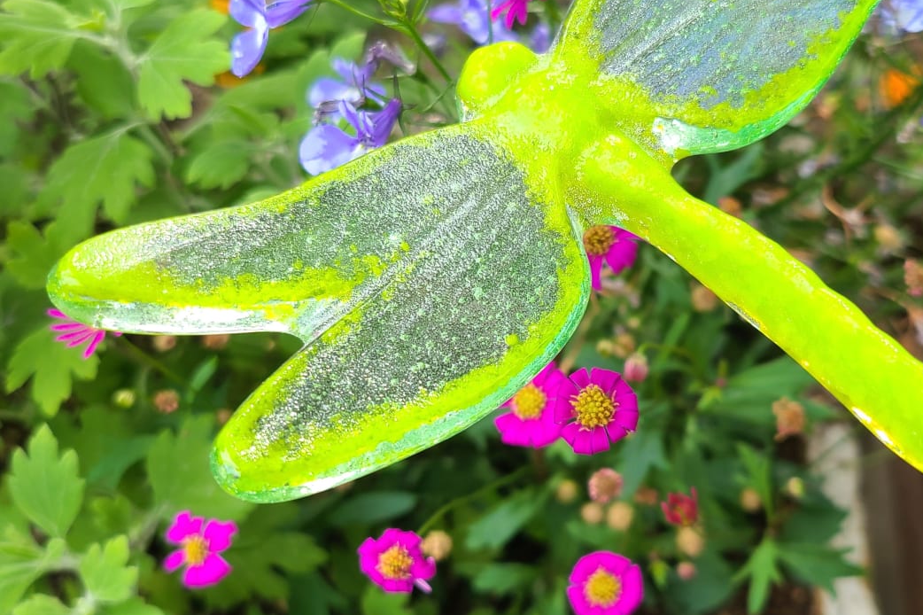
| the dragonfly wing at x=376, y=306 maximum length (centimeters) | 8 |
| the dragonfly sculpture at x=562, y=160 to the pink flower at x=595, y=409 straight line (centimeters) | 6 |
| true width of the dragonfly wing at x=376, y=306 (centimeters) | 4 |
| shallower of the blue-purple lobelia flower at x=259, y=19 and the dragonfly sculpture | dragonfly sculpture |
